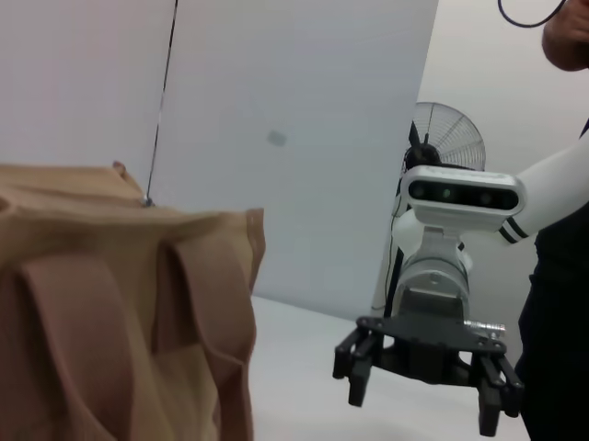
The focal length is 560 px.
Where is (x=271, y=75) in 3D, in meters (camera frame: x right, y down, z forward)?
(-0.027, -0.242, 0.919)

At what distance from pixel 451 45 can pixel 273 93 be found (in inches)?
72.47

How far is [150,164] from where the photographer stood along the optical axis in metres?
0.971

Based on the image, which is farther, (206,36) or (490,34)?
(490,34)

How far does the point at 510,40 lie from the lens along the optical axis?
8.097ft

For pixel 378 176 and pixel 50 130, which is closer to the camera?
pixel 50 130

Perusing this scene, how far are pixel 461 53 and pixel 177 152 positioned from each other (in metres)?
1.922

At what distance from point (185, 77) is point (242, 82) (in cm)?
9.7

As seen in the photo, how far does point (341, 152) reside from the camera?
92.5 cm

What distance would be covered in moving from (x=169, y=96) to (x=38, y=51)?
33.1 centimetres

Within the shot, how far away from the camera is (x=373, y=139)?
0.915 metres

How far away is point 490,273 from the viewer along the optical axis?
263.6 centimetres

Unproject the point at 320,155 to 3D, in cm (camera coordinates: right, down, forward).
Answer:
(5.4, -11.2, 93.1)

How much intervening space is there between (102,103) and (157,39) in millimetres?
176

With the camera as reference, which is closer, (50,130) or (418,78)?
(50,130)

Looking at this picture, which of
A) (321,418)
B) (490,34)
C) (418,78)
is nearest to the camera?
(321,418)

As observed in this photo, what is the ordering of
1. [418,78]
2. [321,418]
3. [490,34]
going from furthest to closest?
[490,34], [418,78], [321,418]

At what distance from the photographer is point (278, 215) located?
95.8cm

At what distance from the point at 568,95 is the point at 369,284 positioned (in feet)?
6.513

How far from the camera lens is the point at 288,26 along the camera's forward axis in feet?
2.951

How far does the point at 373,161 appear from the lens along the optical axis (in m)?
0.921

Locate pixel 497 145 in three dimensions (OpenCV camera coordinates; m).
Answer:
(0.948, -0.352, 2.562)

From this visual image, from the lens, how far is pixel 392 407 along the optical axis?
2.179 feet
